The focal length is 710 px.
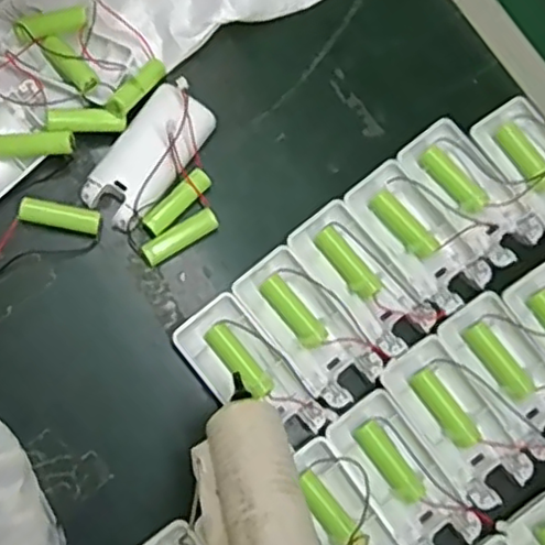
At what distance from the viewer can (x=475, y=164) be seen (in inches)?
18.19

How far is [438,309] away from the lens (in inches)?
17.25

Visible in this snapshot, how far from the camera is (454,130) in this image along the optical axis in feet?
1.53

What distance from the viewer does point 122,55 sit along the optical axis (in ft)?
1.47

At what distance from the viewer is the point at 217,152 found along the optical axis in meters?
0.46

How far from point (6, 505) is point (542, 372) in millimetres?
311

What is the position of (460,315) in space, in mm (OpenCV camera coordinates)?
(113, 25, 452)

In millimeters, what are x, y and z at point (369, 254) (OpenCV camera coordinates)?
(58, -11, 448)

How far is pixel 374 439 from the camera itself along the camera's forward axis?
1.414 feet

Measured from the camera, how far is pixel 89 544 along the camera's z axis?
394 millimetres

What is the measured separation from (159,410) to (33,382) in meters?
0.08

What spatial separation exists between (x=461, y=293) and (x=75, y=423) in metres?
0.25

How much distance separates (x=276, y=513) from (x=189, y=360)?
0.12m

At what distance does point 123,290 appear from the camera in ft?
1.41

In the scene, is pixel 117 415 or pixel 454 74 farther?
pixel 454 74

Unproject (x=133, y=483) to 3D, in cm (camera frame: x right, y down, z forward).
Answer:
(-8.1, 12.2, 40.9)

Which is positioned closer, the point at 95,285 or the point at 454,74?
the point at 95,285

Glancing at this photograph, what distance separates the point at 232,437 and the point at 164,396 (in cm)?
8.2

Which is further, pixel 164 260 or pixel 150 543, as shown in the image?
pixel 164 260

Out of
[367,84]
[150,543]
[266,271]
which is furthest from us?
[367,84]

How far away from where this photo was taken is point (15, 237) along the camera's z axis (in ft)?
1.38

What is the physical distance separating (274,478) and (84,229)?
7.39 inches

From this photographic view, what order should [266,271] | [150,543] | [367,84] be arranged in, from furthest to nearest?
[367,84] > [266,271] > [150,543]
